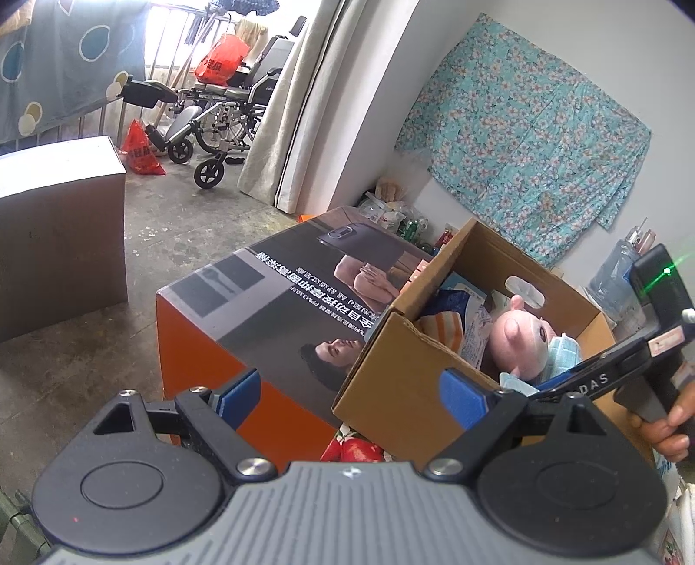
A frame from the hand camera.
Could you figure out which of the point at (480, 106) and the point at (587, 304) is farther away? point at (480, 106)
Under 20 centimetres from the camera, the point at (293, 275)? Nope
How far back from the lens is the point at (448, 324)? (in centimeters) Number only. 26.6
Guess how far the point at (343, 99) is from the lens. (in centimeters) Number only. 117.5
